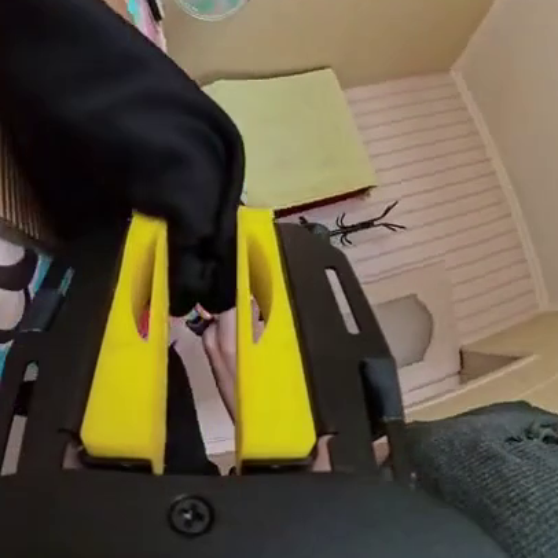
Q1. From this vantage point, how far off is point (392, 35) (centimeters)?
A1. 228.8

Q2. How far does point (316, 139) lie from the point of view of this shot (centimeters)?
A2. 244.4

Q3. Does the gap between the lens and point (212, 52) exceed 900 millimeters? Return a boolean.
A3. true

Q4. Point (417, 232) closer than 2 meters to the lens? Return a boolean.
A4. false

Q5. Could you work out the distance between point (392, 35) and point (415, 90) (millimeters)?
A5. 610

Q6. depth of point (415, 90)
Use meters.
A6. 2.791

